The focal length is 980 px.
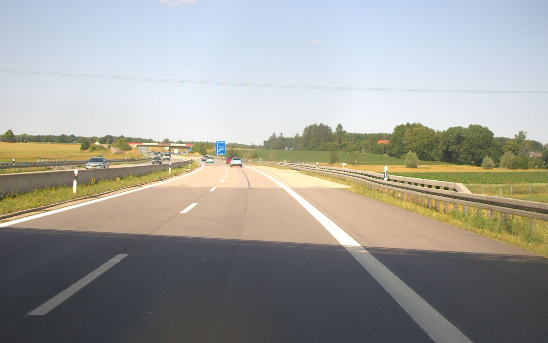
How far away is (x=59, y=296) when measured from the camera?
10.8 m

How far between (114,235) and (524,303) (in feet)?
34.8

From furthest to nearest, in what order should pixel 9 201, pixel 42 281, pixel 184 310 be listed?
1. pixel 9 201
2. pixel 42 281
3. pixel 184 310

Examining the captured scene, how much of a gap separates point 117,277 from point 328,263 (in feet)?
10.9

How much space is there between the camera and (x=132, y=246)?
16844mm

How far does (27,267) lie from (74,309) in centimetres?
389

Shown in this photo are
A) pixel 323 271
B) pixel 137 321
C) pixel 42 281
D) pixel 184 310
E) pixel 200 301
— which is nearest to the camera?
pixel 137 321

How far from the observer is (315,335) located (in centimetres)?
846

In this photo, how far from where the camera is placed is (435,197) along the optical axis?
28884 millimetres

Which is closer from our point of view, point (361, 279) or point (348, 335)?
point (348, 335)

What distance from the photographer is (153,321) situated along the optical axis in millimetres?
9133

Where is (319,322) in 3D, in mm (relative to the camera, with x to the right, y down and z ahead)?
(437, 1429, 9102)

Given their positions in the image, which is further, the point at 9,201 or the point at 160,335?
the point at 9,201

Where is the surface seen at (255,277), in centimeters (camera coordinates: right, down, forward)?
(-21, 139, 1249)

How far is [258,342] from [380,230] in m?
13.1

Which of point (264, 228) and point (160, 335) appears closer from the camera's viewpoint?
point (160, 335)

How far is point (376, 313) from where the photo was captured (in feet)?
32.0

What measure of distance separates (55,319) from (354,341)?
9.55 ft

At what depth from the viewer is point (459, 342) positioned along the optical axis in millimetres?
8192

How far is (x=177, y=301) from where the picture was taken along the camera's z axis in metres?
10.3

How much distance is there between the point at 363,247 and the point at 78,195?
70.2 feet

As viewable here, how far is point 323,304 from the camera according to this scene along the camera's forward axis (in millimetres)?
10241

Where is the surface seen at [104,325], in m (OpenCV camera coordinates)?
(-1.52, 1.42, 8.89)
